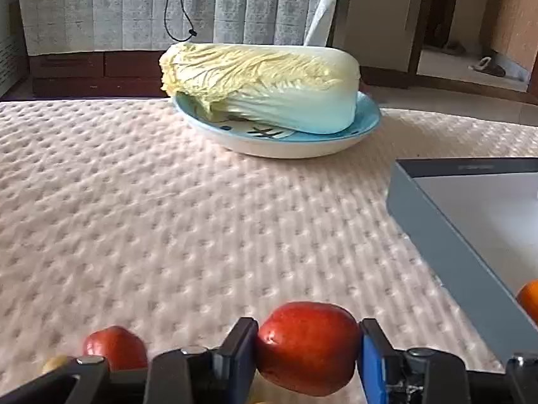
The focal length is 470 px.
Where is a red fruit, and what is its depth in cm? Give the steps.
Location: (307, 343)
Edge pixels: (258, 334), (356, 358)
Size in the image = √((356 − 258)² + (358 − 334)²) = 101 px
Actual size ≈ 3.0 cm
Depth = focal length × actual size / size in the image = 470 × 3.0 / 101 = 14.0 cm
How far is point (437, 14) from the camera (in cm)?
325.7
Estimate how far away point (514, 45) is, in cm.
297.4
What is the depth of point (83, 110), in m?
0.466
